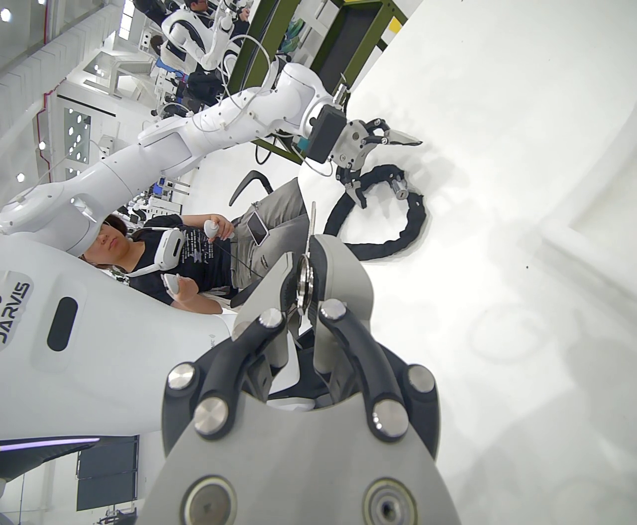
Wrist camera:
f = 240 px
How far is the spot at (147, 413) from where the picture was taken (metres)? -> 0.32 m
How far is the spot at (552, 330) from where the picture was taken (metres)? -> 0.23 m
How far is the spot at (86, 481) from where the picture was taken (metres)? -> 2.45 m
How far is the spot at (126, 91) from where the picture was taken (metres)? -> 4.19 m
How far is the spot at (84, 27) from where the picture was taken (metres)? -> 3.01 m
